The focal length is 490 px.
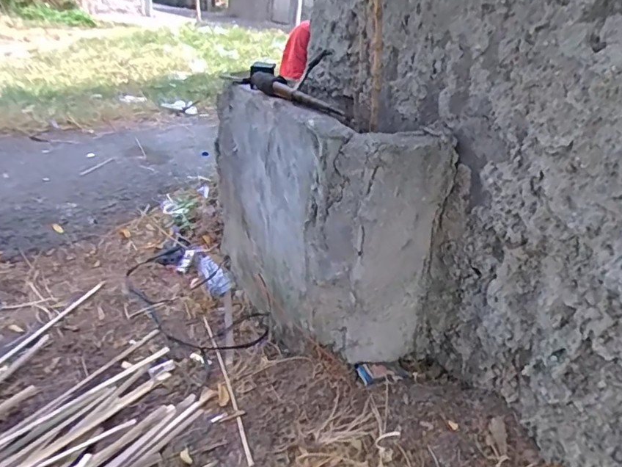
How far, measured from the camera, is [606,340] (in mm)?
791

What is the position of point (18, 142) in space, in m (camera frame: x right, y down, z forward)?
(-1.436, -0.448, 2.452)

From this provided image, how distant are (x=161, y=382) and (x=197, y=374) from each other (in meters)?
0.082

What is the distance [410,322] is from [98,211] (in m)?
1.222

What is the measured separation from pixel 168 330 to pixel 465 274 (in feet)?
2.634

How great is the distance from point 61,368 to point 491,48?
3.967 feet

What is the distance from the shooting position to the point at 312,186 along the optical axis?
1.003 metres

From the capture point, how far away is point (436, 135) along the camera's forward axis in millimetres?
972

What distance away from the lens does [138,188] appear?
194.2 cm

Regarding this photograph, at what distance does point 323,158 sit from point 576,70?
0.461 meters

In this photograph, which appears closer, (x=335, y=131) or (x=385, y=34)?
(x=335, y=131)

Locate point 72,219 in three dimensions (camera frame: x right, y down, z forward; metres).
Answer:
(-0.833, -0.052, 1.748)

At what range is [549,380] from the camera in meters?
0.896

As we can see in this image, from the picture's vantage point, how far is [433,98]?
102.8 centimetres

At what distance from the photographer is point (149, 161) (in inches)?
88.20

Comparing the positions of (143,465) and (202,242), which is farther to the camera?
(202,242)

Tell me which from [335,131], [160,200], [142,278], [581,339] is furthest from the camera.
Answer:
[160,200]

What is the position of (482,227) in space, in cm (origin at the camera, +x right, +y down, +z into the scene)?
(34.2, -1.1, 96.0)

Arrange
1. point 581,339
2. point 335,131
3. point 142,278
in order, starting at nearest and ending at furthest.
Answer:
point 581,339, point 335,131, point 142,278

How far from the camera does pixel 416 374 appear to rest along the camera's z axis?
1133mm

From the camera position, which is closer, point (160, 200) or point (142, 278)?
point (142, 278)

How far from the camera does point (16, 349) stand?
4.107 ft

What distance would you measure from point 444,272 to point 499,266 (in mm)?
160
